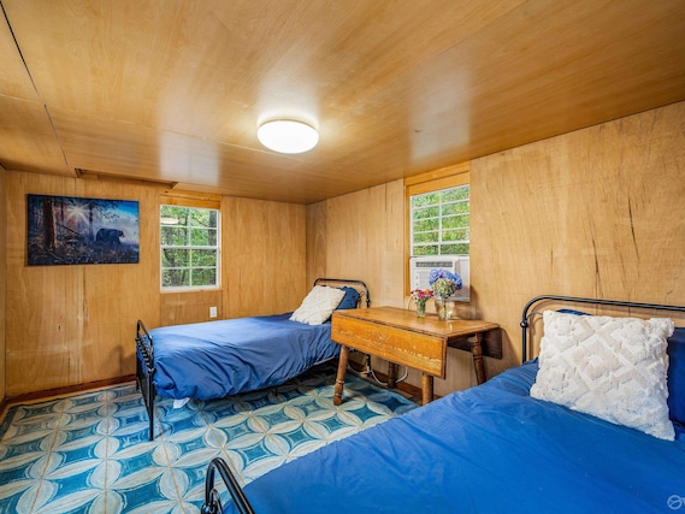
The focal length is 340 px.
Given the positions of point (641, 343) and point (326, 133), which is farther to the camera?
point (326, 133)

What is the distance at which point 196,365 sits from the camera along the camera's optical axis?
105 inches

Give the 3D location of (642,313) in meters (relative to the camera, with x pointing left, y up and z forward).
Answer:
(-1.71, -0.32, 1.99)

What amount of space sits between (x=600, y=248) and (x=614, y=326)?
68 cm

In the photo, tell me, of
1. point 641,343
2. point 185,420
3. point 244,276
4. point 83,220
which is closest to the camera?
point 641,343

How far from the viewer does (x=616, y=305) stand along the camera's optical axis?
6.74 feet

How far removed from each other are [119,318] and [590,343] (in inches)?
161

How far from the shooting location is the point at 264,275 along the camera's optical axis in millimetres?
4558

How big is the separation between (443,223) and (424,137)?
1.04 m

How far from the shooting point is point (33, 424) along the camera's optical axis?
265cm

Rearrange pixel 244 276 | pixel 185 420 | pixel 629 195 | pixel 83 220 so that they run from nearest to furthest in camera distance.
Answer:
pixel 629 195, pixel 185 420, pixel 83 220, pixel 244 276

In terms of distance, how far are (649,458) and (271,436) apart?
214 cm

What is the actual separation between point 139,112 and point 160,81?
0.45 metres

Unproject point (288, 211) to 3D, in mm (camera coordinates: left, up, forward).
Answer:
(767, 644, 4764)

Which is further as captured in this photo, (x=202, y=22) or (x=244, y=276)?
(x=244, y=276)

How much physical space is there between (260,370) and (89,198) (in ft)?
8.26

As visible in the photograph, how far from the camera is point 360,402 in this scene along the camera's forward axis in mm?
3081

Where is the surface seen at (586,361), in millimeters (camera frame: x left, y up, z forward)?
(-1163, -500, 1649)

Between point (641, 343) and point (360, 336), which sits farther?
point (360, 336)

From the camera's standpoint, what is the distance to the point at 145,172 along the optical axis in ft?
10.6

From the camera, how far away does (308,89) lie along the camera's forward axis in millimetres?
1646

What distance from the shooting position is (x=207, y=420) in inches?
107

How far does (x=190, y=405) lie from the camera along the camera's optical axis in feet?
9.85
